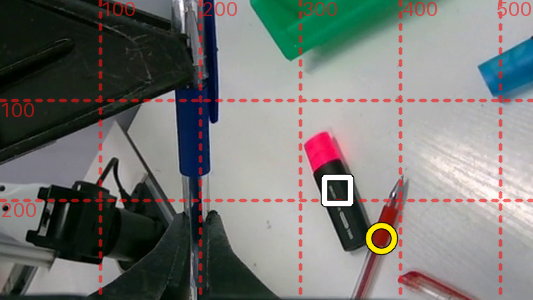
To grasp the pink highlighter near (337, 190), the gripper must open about 3cm.
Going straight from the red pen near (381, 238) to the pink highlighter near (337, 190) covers 5cm.
